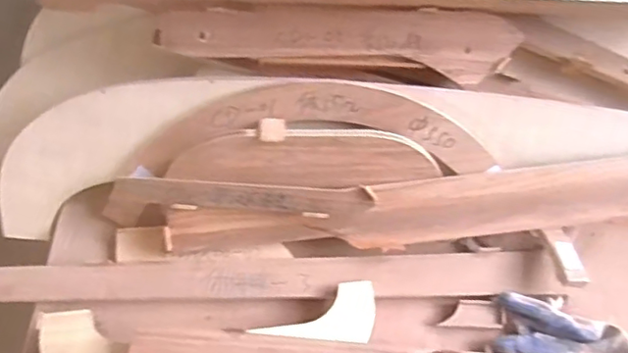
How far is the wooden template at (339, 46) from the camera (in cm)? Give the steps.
Opposite edges: (157, 33), (511, 54)
Actual size ≈ 37.8 cm
Size in the image = sqrt((511 - 157)^2 + (54 - 33)^2) = 355 px
Focal length ≈ 590 px
Depth = focal length * actual size / size in the image = 590 * 37.8 / 355 = 62.8 cm
